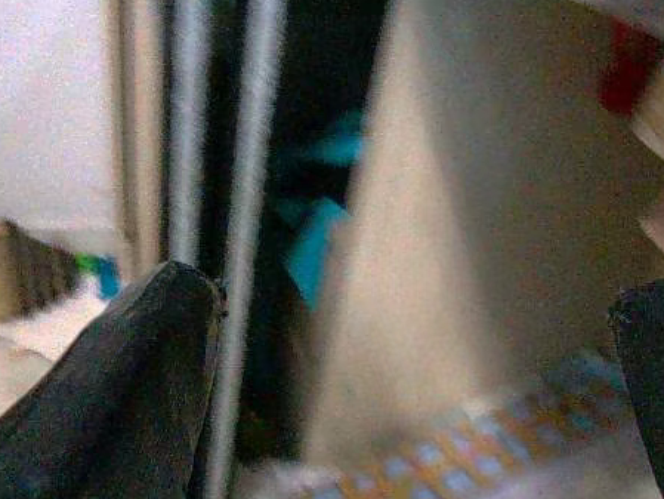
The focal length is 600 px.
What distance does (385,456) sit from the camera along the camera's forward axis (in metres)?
0.594

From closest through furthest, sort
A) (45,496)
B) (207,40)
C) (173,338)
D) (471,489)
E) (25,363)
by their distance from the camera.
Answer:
(45,496) < (173,338) < (207,40) < (471,489) < (25,363)

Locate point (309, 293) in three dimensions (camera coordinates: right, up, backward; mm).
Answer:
(-20, -41, -555)

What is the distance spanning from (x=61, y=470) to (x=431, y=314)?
51.3 cm

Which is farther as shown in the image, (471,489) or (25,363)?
(25,363)

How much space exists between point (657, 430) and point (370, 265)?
427mm

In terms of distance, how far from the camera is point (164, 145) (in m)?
0.315

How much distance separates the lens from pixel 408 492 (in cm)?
54.8

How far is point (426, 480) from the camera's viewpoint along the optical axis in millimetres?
557

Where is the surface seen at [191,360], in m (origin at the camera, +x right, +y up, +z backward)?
(-0.020, -0.016, -0.086)

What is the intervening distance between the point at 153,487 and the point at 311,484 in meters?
0.536

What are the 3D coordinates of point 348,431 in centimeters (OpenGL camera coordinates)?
(1.7, -18.6, -60.8)

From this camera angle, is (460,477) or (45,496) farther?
(460,477)

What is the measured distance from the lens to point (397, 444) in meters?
0.608

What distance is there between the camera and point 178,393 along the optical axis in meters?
0.081

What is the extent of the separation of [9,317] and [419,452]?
2.759 feet

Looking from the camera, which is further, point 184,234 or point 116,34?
point 116,34

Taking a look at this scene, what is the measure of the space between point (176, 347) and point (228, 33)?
25.0cm

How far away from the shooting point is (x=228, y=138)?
320 millimetres

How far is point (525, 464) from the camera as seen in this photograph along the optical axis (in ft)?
1.805

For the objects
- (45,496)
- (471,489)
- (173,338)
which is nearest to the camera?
(45,496)

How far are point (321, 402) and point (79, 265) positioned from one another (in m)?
0.830

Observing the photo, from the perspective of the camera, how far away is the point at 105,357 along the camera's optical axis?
0.069 meters
